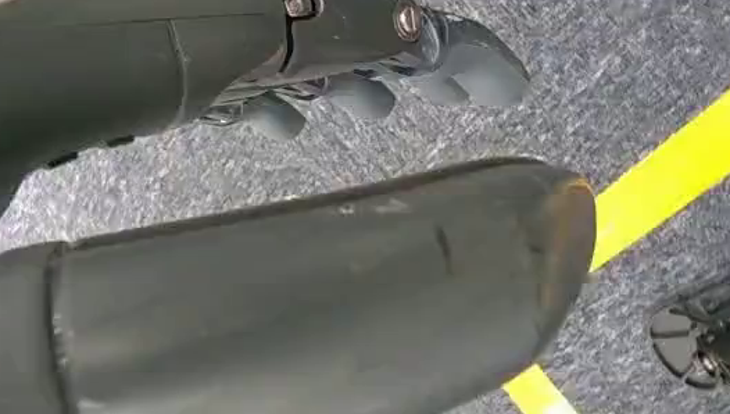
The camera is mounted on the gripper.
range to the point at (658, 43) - 522 mm
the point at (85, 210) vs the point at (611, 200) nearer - the point at (611, 200)
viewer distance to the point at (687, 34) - 507 mm
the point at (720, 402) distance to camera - 564 mm
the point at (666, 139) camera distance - 535 mm
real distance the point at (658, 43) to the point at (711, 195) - 142 mm
